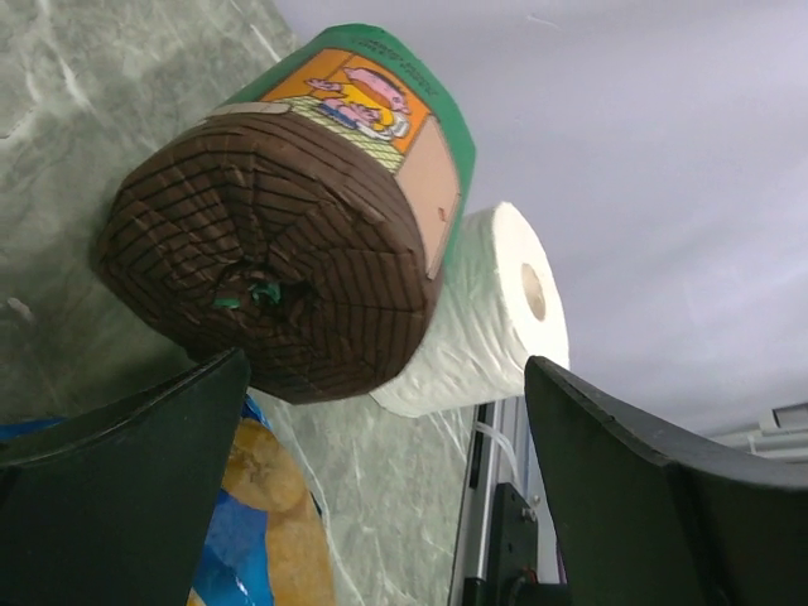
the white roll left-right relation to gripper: right
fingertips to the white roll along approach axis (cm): 6.6
